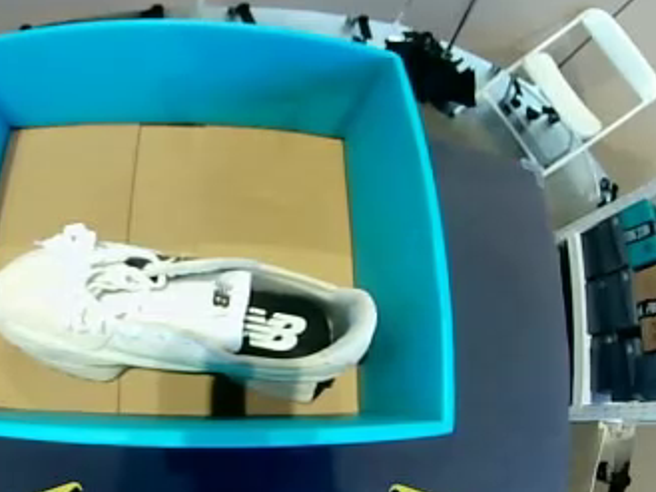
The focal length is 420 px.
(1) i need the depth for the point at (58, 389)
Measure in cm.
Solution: 27.6 cm
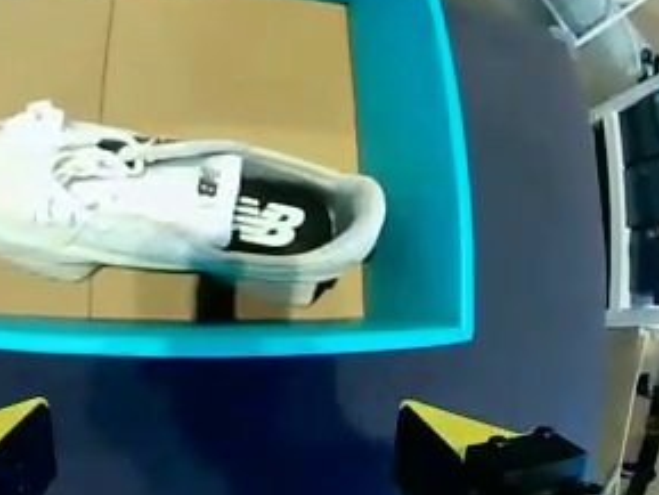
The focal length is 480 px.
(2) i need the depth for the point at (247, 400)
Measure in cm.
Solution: 34.7 cm
